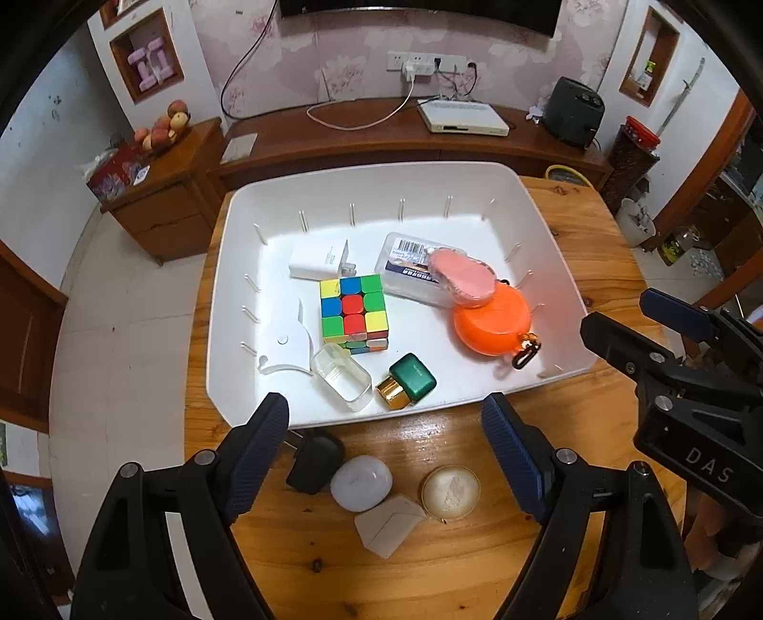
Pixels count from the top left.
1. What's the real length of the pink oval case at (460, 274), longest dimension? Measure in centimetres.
~6.5 centimetres
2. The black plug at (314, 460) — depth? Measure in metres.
~0.218 metres
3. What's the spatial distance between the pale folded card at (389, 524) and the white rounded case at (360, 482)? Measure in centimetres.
~4.5 centimetres
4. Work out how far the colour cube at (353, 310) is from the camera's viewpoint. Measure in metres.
~0.237 metres
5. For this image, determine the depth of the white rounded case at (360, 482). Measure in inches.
~8.4 inches
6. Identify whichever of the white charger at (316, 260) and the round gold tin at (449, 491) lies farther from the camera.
the white charger
